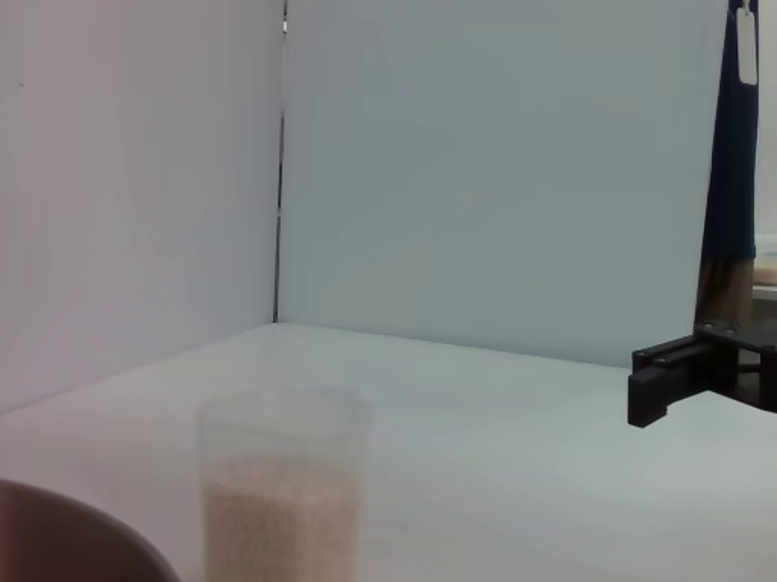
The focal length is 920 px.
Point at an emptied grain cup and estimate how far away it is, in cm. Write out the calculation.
Location: (284, 553)
Opposite edges: (204, 504), (358, 504)
Apparent size = 358 - 204 = 154 px
Real size: about 6.2 cm
Depth = focal length * real size / apparent size = 920 * 6.2 / 154 = 37.0 cm
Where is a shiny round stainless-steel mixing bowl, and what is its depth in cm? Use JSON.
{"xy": [58, 564], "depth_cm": 30.5}
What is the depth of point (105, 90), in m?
0.648
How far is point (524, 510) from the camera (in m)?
0.484
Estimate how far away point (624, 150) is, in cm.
78.7
